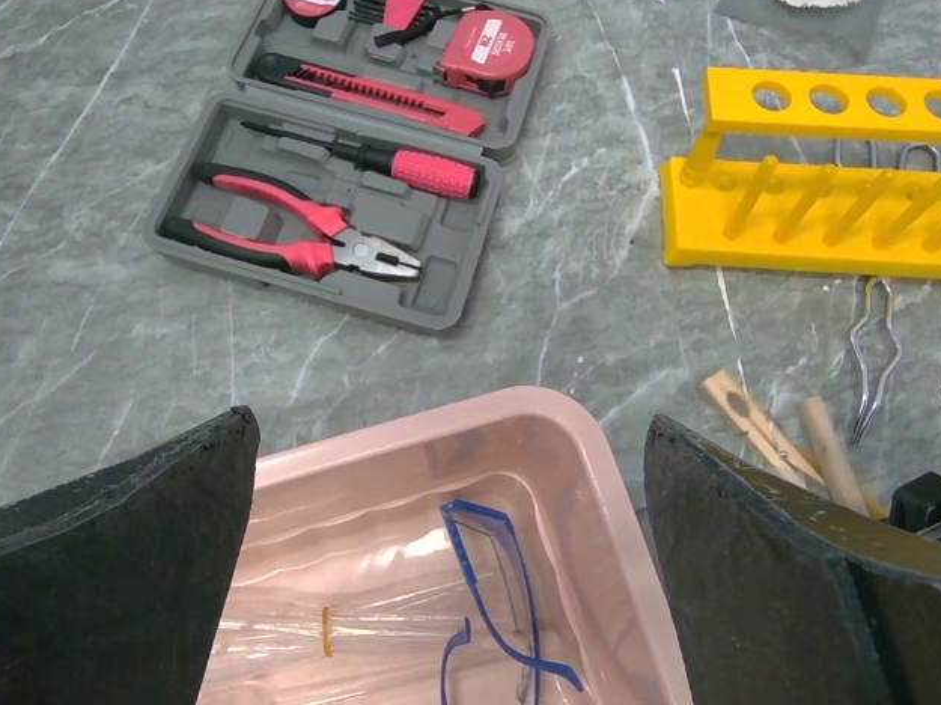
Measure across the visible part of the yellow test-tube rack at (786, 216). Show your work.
Real span ≈ 12.0 cm
Edges: (882, 275), (893, 77)
Span in pixels = √((893 - 882)² + (275 - 77)²) = 198 px
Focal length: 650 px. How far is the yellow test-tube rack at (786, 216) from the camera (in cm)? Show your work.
Distance from the camera = focal length × real span / span in pixels = 650 × 12.0 / 198 = 39.4 cm
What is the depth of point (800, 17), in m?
0.50
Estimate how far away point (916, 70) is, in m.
0.49
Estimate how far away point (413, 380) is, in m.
0.40
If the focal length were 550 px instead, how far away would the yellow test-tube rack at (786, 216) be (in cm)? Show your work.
Distance from the camera = focal length × real span / span in pixels = 550 × 12.0 / 198 = 33.3 cm
